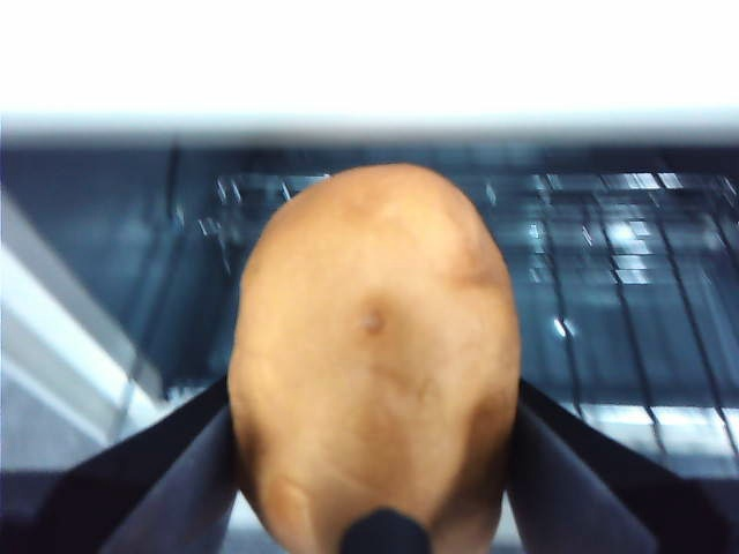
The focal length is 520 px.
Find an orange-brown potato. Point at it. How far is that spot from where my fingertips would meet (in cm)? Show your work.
Where the fingertips would meet: pixel (378, 375), depth ≈ 13.4 cm
Orange-brown potato: pixel (373, 372), depth ≈ 8.0 cm
Forward = object depth − fingertip depth = 8.0 − 13.4 = -5.4 cm
Right of the fingertips ≈ -0.1 cm
Down from the fingertips ≈ -1.1 cm
Straight-line distance = √(forward² + right² + down²) = √((-5.4)² + (-0.1)² + (-1.1)²) = 5.5 cm
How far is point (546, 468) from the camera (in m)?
0.098
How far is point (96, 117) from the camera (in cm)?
13.7
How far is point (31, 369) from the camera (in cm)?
18.5
